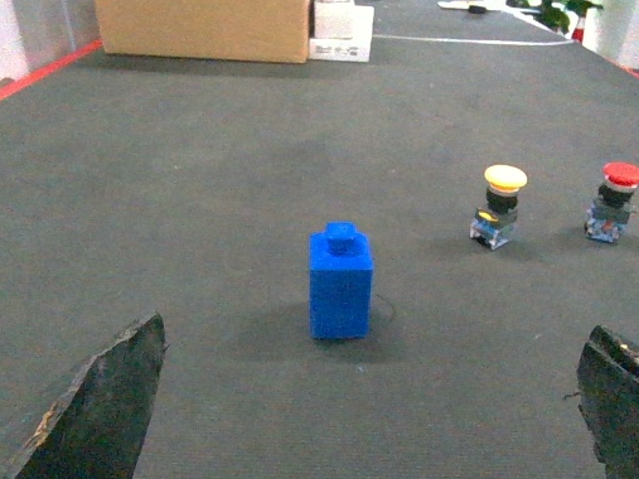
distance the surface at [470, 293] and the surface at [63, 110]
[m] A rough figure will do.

0.74

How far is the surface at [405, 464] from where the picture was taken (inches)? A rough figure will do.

13

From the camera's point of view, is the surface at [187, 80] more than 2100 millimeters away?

no

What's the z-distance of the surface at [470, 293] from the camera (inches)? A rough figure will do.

18

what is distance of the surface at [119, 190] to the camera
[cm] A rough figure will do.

62

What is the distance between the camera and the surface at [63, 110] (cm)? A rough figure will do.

86

